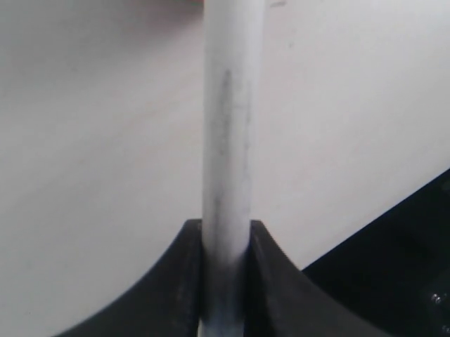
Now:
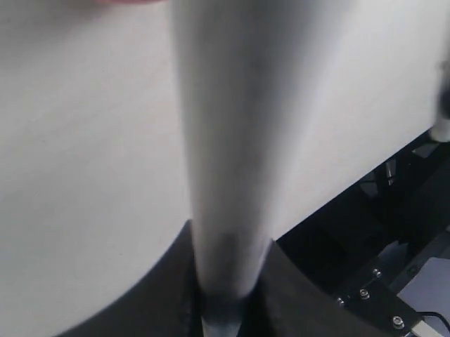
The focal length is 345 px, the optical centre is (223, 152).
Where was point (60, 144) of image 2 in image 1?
[171, 121]
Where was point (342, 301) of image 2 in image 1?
[438, 298]
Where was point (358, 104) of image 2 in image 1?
[444, 90]
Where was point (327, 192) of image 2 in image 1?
[415, 180]
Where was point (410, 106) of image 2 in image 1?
out of view
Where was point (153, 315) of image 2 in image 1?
on the gripper
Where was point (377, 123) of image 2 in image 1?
out of view
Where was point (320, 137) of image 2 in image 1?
[405, 123]
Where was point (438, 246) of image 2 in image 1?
out of view
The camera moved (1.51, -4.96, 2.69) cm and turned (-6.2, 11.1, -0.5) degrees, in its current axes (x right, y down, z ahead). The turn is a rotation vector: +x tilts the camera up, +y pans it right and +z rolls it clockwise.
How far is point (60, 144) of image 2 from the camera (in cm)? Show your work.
In image 1: (171, 121)
Lens distortion: small
Corrected for the turn = (171, 121) rotated by (6.2, -11.1, 0.5) degrees = (99, 79)
Shift in y = 79 − 144 = -65 px
Pixels from centre = 79 − 152 = -73 px
Depth = (focal length × move down − pixels from centre × move ahead) / shift = (345 × (-4.96) − (-73) × 2.69) / (-65) = (-1711.2 − (-196.37)) / (-65) = -1514.83 / (-65) = 23.3 cm
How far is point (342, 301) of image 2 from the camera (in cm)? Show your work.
In image 1: (438, 298)
Lens distortion: small
Corrected for the turn = (438, 298) rotated by (6.2, -11.1, 0.5) degrees = (348, 246)
Shift in y = 246 − 301 = -55 px
Pixels from centre = 246 − 152 = 94 px
Depth = (focal length × move down − pixels from centre × move ahead) / shift = (345 × (-4.96) − 94 × 2.69) / (-55) = (-1711.2 − 252.86) / (-55) = -1964.06 / (-55) = 35.7 cm
